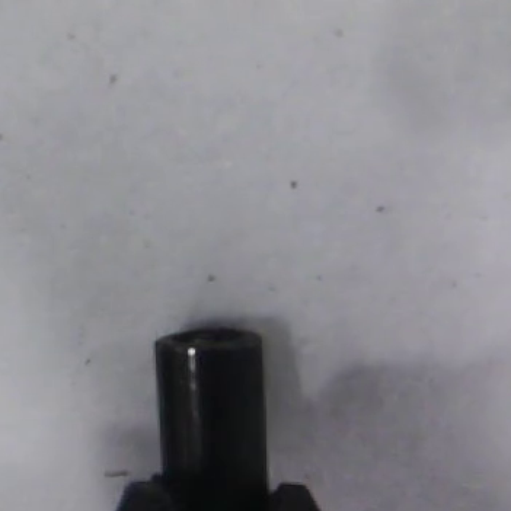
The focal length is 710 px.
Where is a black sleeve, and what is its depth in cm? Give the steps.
Pixel: (211, 409)
Edges: (160, 443), (265, 438)
Apparent size = √((265 - 160)² + (443 - 438)²) = 105 px
Physical size ≈ 1.7 cm
Distance from the camera = focal length · physical size / apparent size = 710 · 1.7 / 105 = 11.5 cm
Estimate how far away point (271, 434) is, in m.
0.13
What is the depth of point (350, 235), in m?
0.11
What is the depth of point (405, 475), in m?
0.13
